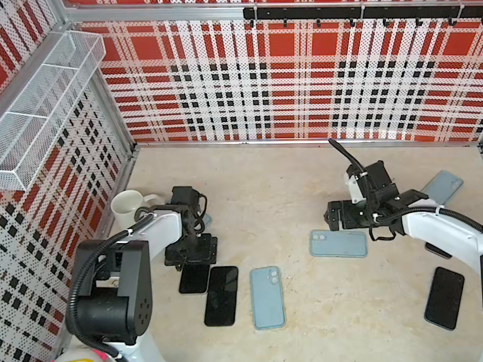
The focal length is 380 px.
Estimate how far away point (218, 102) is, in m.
1.170
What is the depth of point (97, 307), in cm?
48.6
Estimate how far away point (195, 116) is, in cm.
120.6
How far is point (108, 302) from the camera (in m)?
0.490
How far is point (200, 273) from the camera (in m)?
0.936
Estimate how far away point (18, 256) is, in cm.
77.8
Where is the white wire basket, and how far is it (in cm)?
(7, 157), 69.5 cm
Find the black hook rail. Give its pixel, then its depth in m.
(450, 13), 0.899 m
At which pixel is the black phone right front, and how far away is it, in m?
(439, 305), 0.904 m
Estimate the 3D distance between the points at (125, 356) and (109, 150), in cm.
79.5
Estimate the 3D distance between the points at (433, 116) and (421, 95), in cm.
9.4
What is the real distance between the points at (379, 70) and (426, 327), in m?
0.690
